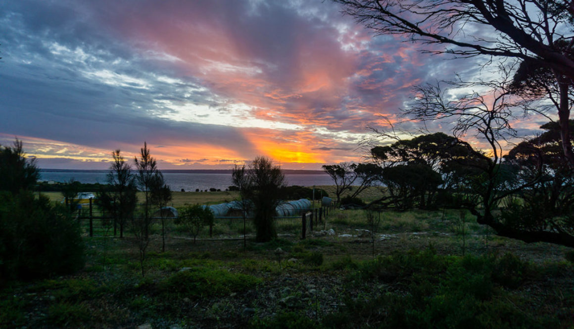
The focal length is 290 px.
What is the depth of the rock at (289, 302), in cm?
421.5
